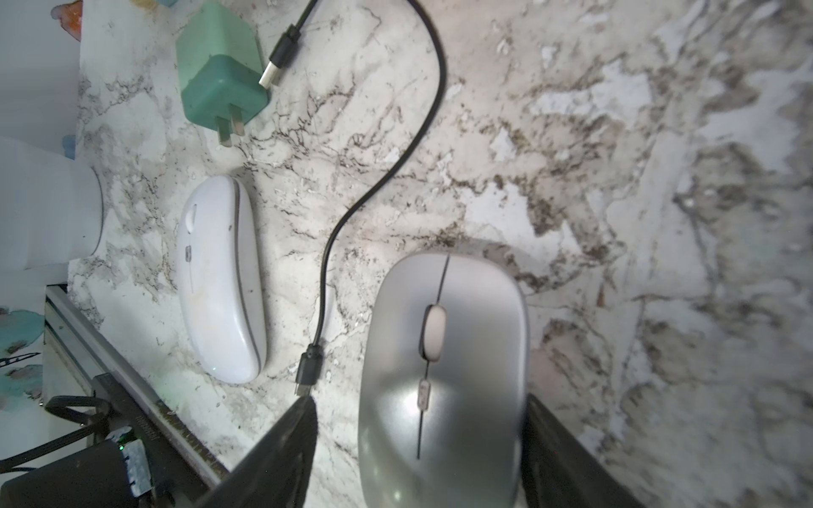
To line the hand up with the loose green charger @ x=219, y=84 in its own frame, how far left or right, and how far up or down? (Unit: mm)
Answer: left by 94 / up by 95
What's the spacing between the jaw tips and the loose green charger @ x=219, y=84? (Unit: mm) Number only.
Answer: 165
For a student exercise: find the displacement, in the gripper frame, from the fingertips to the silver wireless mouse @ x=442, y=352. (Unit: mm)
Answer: right by 10 / up by 23 / forward by 3
